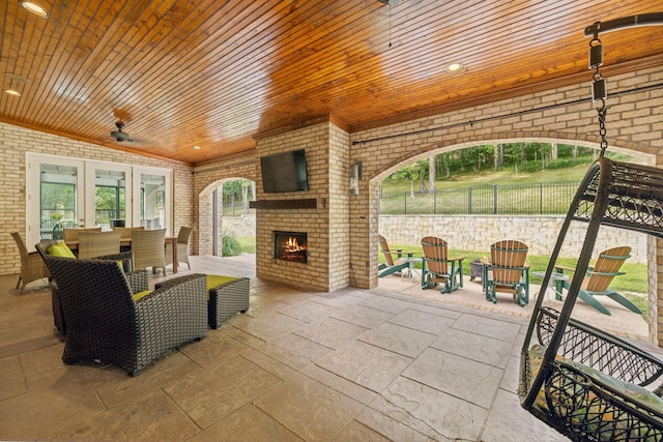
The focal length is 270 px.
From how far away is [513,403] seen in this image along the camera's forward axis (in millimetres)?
1816

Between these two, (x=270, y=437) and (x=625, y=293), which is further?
(x=625, y=293)

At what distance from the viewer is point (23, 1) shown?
2123mm

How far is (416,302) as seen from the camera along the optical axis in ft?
12.8

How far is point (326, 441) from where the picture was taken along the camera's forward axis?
149 centimetres

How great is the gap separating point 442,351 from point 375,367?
72 cm

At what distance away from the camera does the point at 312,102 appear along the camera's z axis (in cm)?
394

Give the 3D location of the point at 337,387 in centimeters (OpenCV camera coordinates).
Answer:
(4, 121, 196)

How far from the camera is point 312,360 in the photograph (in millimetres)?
2318

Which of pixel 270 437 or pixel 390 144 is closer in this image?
pixel 270 437

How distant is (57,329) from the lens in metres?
2.88

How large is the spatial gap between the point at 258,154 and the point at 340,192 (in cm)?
200

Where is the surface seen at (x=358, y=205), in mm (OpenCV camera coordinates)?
(479, -271, 4703)

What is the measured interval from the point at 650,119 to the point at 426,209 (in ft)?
26.6

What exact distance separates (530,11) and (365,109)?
2.23m

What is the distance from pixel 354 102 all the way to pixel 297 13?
1.79 meters

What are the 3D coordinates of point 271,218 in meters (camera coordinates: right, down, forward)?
(-1.16, -0.04, 5.25)

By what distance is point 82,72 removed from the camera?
3.24m

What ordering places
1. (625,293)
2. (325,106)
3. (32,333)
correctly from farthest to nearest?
(625,293) → (325,106) → (32,333)

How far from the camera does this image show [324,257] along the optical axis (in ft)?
14.4

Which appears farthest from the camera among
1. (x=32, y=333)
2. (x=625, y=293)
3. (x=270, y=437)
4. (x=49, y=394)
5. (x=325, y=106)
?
(x=625, y=293)

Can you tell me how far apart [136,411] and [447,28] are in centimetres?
370
